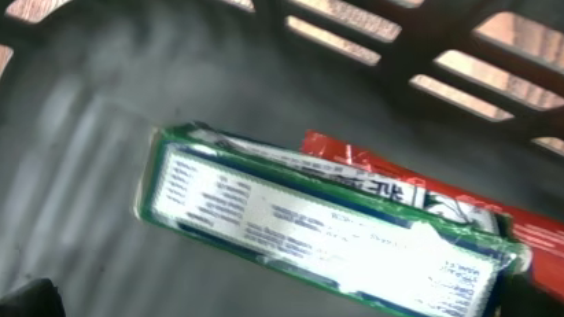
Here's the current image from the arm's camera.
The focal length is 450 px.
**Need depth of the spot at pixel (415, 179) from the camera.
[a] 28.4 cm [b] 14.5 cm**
b

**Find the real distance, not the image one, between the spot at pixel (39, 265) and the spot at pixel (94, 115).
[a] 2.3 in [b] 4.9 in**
a

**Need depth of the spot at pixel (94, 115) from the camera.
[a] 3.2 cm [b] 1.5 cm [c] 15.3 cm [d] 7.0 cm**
c

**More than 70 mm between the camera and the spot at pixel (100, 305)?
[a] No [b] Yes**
b

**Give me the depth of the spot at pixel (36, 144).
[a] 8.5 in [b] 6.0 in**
b

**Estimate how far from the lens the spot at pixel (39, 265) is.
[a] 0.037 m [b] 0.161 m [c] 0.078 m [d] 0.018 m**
b

